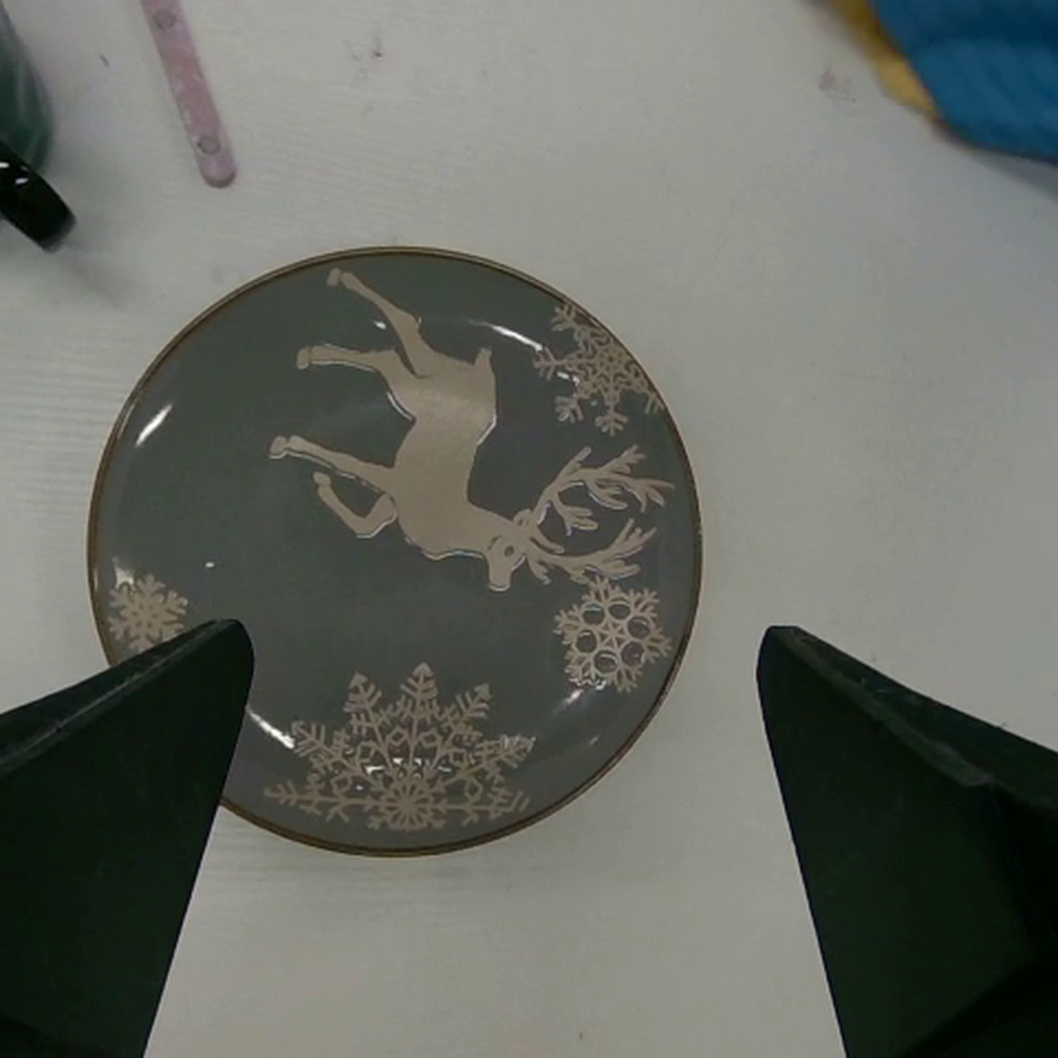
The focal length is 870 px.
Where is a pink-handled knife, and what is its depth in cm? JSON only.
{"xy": [179, 78], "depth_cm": 30.2}
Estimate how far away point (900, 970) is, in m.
0.093
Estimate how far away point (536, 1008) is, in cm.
32.8
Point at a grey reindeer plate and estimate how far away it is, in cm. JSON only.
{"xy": [400, 461], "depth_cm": 31.4}
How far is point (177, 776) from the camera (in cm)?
12.0
